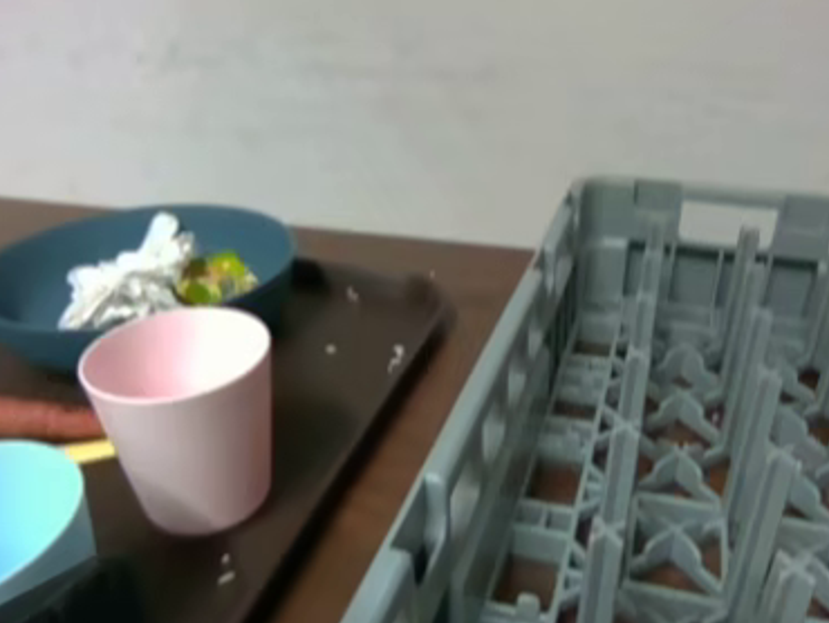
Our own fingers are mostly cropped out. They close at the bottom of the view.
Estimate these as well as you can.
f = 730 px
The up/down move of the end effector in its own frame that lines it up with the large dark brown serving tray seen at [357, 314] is 124 millimetres down.
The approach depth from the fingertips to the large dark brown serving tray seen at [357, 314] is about 406 millimetres.
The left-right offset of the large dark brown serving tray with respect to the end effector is 96 millimetres left.
